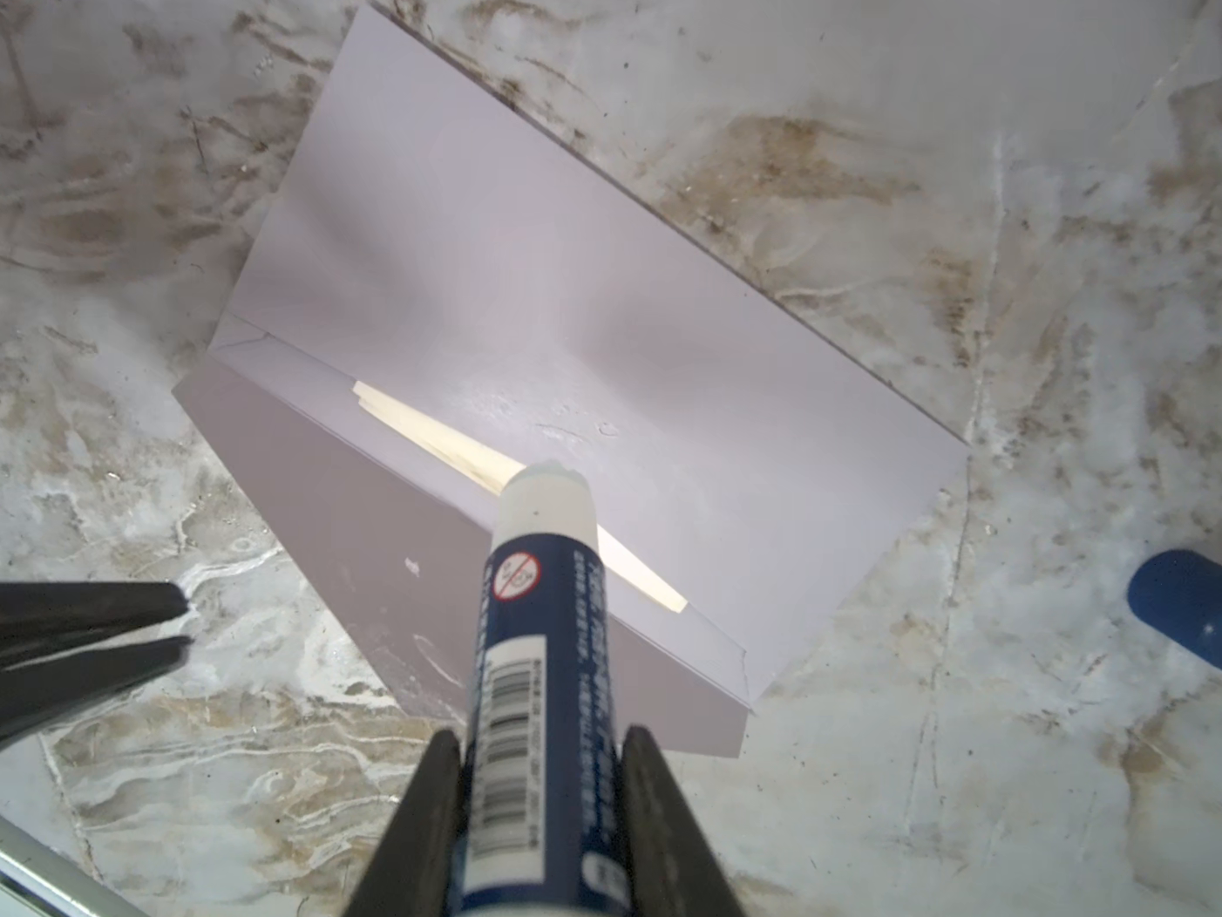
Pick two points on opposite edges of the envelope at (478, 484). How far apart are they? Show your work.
Real size ≈ 17.3 cm
Edge pixels: (359, 646), (670, 226)
Size in the image = √((670 − 359)² + (646 − 226)²) = 523 px
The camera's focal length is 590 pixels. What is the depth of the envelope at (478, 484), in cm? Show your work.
Distance = focal length × real size ÷ size in the image = 590 × 17.3 ÷ 523 = 19.5 cm
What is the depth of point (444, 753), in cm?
8.6
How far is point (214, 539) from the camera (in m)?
0.211
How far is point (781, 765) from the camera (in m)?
0.217
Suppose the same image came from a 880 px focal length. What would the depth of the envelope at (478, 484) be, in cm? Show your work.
Distance = focal length × real size ÷ size in the image = 880 × 17.3 ÷ 523 = 29.1 cm
